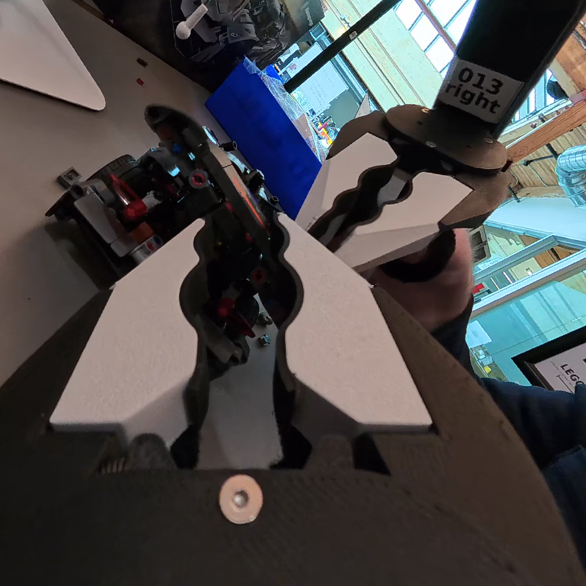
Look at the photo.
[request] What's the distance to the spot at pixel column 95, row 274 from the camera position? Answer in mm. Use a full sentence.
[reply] From the lens, the spot at pixel column 95, row 274 is about 175 mm away.
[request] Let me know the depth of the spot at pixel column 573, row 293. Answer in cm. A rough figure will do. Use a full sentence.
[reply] From the viewpoint of this photo, the spot at pixel column 573, row 293 is 414 cm away.
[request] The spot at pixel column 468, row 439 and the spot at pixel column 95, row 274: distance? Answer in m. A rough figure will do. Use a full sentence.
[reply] The distance separating the spot at pixel column 468, row 439 and the spot at pixel column 95, row 274 is roughly 0.18 m.
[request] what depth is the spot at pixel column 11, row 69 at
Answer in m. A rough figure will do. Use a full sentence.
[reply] The distance from the camera to the spot at pixel column 11, row 69 is 0.18 m.
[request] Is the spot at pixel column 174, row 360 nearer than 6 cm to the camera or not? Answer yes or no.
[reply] no
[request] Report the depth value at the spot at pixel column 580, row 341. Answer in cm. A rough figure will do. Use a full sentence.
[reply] In this image, the depth of the spot at pixel column 580, row 341 is roughly 75 cm.
